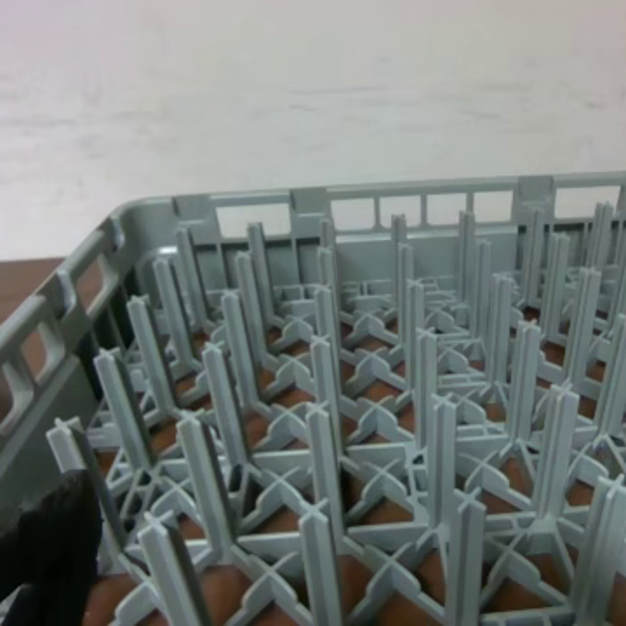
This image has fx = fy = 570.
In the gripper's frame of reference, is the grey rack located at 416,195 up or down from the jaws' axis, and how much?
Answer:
Down: 36 mm.
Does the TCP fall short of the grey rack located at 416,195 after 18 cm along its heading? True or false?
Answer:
True.
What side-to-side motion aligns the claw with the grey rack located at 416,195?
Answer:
Right: 17 mm.
